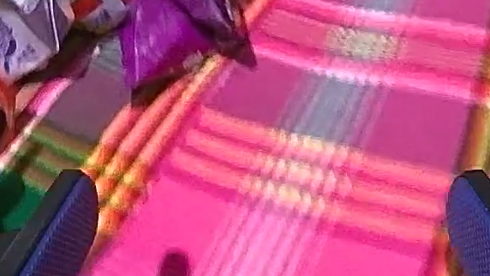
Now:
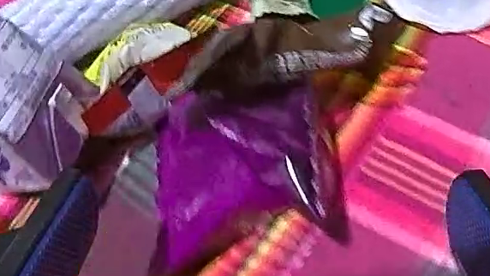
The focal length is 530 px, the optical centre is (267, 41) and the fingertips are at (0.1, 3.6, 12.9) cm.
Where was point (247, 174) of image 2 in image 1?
[183, 16]
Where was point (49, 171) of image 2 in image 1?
[48, 39]
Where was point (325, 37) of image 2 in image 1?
out of view
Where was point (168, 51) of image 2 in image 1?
out of view
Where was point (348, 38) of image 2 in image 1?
out of view
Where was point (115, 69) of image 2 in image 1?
out of view
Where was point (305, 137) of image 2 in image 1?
out of view
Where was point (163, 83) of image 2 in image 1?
out of view
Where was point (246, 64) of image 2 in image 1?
out of view
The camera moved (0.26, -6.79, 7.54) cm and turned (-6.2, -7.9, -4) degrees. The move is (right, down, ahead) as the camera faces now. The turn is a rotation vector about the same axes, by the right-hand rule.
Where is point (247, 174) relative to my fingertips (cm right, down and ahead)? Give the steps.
In image 1: (183, 16)
Lens distortion: small
Without the rotation = (183, 16) rotated by (6.2, 7.9, 4) degrees = (260, -45)
Parallax in y = -45 − 174 = -219 px
Pixels from centre = -45 − 41 = -86 px
Depth = (focal length × move down − pixels from centre × move ahead) / parallax = (530 × (-6.79) − (-86) × 7.54) / (-219) = (-3598.7 − (-648.44)) / (-219) = -2950.26 / (-219) = 13.5 cm
Right of the camera = (x − centre x) × depth / focal length = (247 − 267) × 13.5 / 530 = -0.5 cm
Down from the camera = (y − centre y) × depth / focal length = (174 − 41) × 13.5 / 530 = 3.4 cm
From the fingertips = (right, down, depth) − fingertips = (-0.5, 3.4, 13.5) − (0.1, 3.6, 12.9) = (-0.6, -0.2, 0.6) cm
If I closed now, would that point be between the fingertips? maybe
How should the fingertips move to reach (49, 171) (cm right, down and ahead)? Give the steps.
In image 1: (48, 39)
Lens distortion: significant, but it mostly cancels in the depth
Without the rotation = (48, 39) rotated by (6.2, 7.9, 4) degrees = (131, -30)
Parallax in y = -30 − 171 = -201 px
Pixels from centre = -30 − 41 = -71 px
Depth = (focal length × move down − pixels from centre × move ahead) / parallax = (530 × (-6.79) − (-71) × 7.54) / (-201) = (-3598.7 − (-535.34)) / (-201) = -3063.36 / (-201) = 15.2 cm
Right of the camera ≈ -6.8 cm
Down from the camera ≈ 4.0 cm
From the fingertips = (right, down, depth) − fingertips = (-6.8, 4.0, 15.2) − (0.1, 3.6, 12.9) = (-6.9, 0.4, 2.3) cm
If I closed now, would that point be between the fingertips? no
